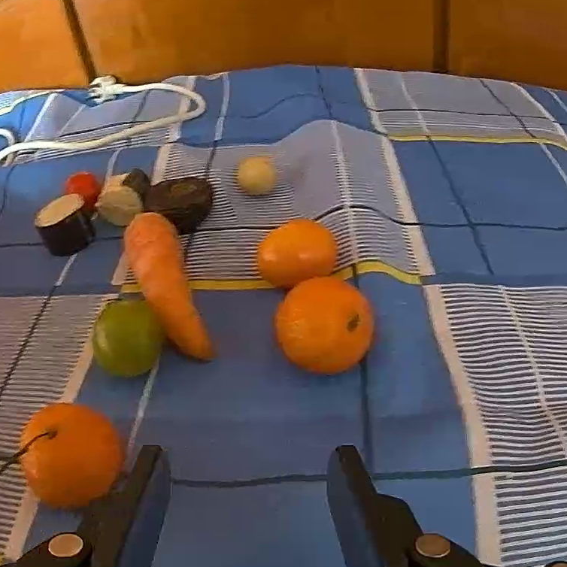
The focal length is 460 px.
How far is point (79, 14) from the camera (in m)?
0.391
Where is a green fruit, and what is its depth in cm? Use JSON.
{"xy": [129, 335], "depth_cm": 18.8}
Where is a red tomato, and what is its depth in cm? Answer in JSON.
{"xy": [79, 183], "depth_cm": 29.3}
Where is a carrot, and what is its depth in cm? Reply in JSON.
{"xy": [150, 238], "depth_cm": 22.9}
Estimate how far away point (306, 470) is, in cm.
16.0
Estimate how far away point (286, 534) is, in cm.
14.4
